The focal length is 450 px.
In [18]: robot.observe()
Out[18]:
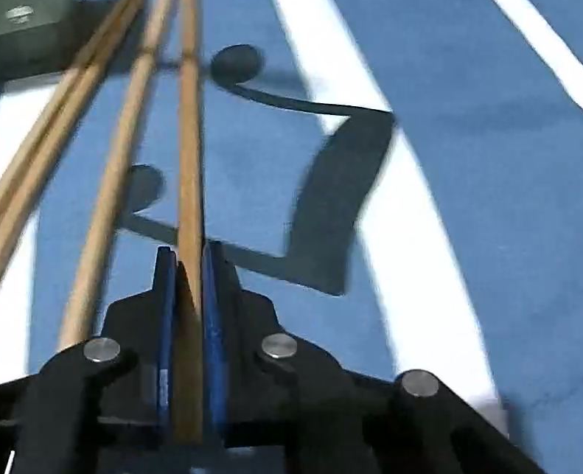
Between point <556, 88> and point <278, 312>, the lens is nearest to point <278, 312>.
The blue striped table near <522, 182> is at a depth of 15.8 cm.
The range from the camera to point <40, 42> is 16.0 cm.
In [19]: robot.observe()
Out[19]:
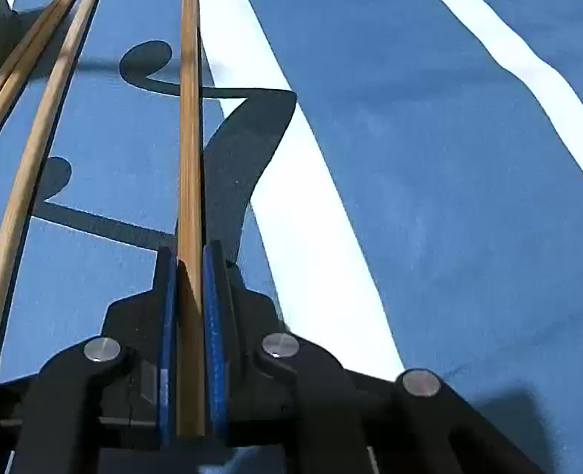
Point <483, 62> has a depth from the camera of 18.7 cm.
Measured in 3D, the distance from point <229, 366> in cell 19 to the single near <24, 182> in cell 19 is 10.9 cm.
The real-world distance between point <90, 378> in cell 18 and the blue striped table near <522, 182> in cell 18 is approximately 15.6 cm.
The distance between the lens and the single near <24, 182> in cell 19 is 14.0 cm.
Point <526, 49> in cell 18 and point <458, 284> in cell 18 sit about 14.2 cm from each other.
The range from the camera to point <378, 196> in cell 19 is 15.0 cm.
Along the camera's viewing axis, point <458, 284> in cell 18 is 13.8 cm out.
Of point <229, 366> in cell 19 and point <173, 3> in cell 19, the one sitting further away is point <173, 3> in cell 19.
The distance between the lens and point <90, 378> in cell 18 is 7.1 cm.
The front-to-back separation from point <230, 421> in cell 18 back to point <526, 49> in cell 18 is 12.8 cm.
